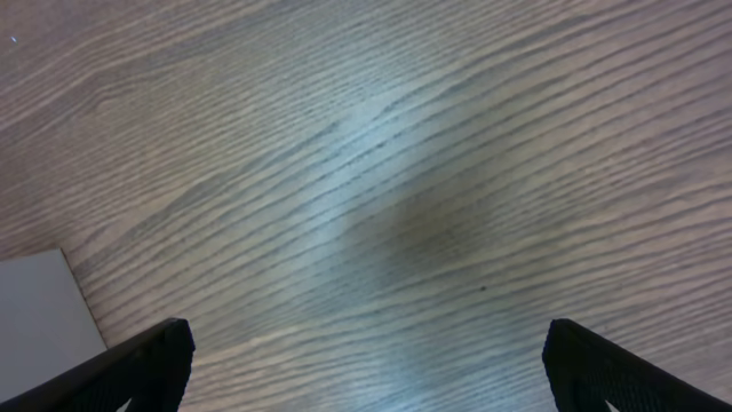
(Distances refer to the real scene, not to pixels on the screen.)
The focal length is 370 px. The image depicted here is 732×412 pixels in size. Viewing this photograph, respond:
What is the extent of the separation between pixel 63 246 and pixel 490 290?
1.041 feet

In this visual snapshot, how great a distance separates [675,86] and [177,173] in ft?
1.093

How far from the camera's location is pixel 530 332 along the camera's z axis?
25.2 centimetres

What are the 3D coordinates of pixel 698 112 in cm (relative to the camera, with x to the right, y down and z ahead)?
(20.9, -5.7, 22.9)

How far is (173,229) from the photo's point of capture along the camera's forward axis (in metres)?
0.270

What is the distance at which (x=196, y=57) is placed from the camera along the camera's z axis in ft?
0.839

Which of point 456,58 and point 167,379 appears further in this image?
point 456,58

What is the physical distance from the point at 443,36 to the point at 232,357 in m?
0.271

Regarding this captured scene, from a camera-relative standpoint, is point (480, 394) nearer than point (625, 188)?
No

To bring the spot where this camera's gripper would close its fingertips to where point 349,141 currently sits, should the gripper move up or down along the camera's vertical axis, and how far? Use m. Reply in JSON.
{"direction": "up", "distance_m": 0.077}

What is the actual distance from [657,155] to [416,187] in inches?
6.01

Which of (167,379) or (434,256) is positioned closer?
(167,379)

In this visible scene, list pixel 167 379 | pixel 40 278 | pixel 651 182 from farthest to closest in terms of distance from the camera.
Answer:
1. pixel 40 278
2. pixel 651 182
3. pixel 167 379

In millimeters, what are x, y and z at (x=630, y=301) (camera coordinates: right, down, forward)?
(178, 64, 244)

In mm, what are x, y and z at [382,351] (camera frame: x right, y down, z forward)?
(14, 105, 263)

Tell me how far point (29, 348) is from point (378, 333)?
22.4cm

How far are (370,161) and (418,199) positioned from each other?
0.135 ft

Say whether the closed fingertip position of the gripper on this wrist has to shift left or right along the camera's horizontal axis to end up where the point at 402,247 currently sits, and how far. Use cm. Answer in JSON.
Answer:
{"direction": "right", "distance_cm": 2.7}

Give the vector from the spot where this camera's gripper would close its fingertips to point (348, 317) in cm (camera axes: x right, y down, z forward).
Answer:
(-1.0, 4.5, 16.9)

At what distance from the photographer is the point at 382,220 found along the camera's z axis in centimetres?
25.4

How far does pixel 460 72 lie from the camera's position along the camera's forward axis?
24.0cm

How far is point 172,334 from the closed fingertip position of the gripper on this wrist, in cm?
4.6

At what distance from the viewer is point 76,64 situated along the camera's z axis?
10.44 inches

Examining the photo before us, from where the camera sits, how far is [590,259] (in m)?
0.243

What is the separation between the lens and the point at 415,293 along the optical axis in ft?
0.843

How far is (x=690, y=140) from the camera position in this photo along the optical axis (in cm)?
23.1

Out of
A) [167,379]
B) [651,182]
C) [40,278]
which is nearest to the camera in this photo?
[167,379]
